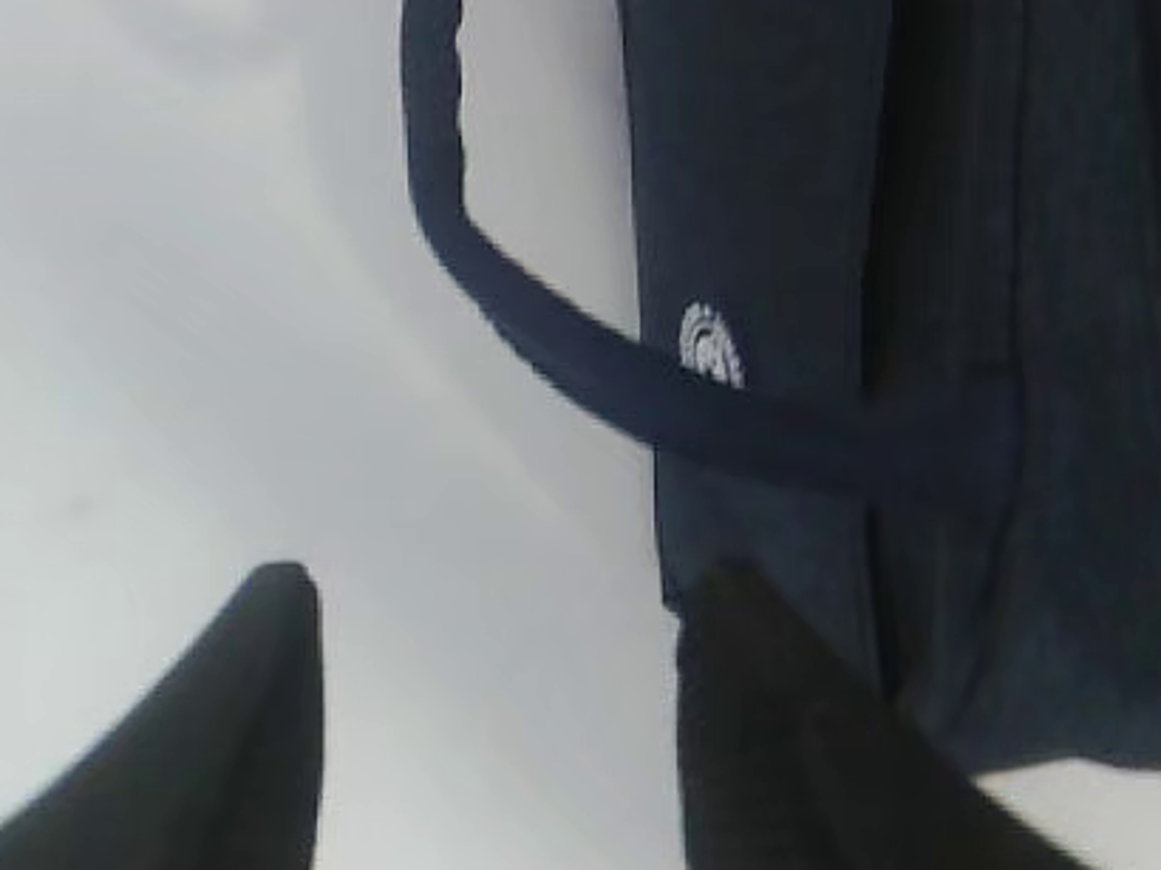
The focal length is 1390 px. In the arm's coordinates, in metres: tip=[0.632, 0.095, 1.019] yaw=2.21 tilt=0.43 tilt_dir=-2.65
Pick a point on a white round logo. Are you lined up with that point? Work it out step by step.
White round logo: pixel (715, 338)
Going straight down, the gripper lands at: (426, 465)
Gap right in the picture ≈ 0.061 m
Gap up in the picture ≈ 0.033 m
Picture right, in the arm's axes = (cos(yaw), sin(yaw)) = (cos(2.21), sin(2.21)) = (-0.597, 0.803)
Picture up, in the arm's axes = (-sin(yaw), cos(yaw)) = (-0.803, -0.597)
Move = gap right × picture right + gap up × picture up = 0.061 × (-0.597, 0.803) + 0.033 × (-0.803, -0.597) = (-0.063, 0.029) m
Goal = tip + move = (0.632, 0.095) + (-0.063, 0.029) = (0.569, 0.124) m
Distance to move = √((-0.063)² + 0.029²) = 0.069 m
Lined up (within 0.02 m)? 0.069 ≥ 0.02, so no
